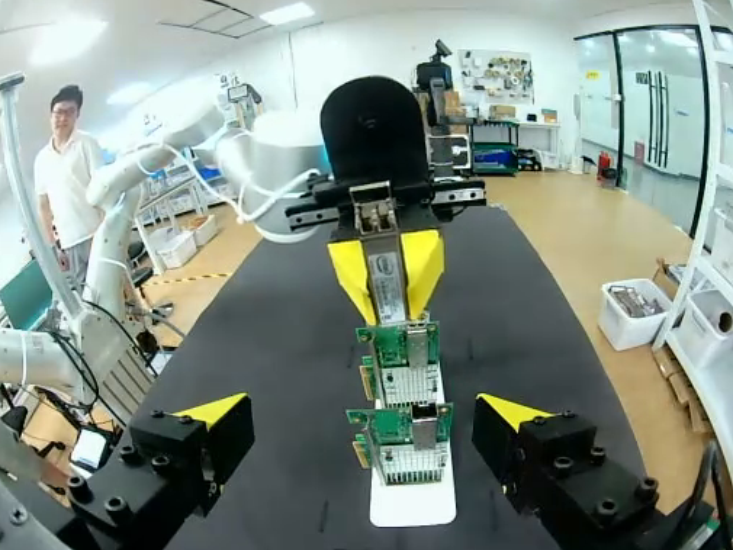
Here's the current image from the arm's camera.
distant one of point (601,209), the module seen at (386,306): point (601,209)
point (434,77) distance from lens (cm): 204.8
the module seen at (386,306)–point (158,99) distance (cm): 576.3
point (378,84) z-depth (cm): 17.0
point (218,275) camera depth (cm): 245.8
